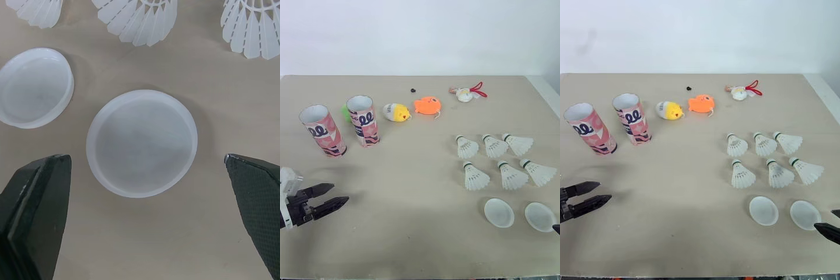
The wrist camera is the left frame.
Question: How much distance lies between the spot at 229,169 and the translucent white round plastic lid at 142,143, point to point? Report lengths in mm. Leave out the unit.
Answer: 48

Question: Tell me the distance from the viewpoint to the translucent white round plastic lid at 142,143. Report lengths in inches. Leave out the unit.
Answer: 5.0

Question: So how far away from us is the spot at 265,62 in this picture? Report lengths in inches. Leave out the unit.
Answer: 5.1

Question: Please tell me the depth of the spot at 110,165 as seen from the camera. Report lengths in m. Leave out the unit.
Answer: 0.126

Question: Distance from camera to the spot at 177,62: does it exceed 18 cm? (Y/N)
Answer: N

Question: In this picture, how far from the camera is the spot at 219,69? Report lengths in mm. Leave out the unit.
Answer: 135

